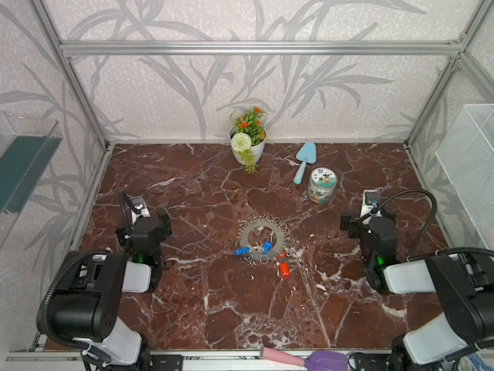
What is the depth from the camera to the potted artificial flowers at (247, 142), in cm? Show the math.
True size ≈ 20.5 cm
Edge pixels: (247, 112), (247, 172)
Size in the image = 172 - 112 = 60 px
Focal length ≈ 320 px
Depth = focal length · true size / size in the image = 320 · 20.5 / 60 = 109.3 cm
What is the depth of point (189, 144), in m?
1.236
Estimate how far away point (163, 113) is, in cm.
119.0
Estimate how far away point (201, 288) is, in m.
0.883
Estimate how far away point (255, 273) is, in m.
0.910
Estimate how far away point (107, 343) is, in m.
0.528
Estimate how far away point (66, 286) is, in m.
0.478
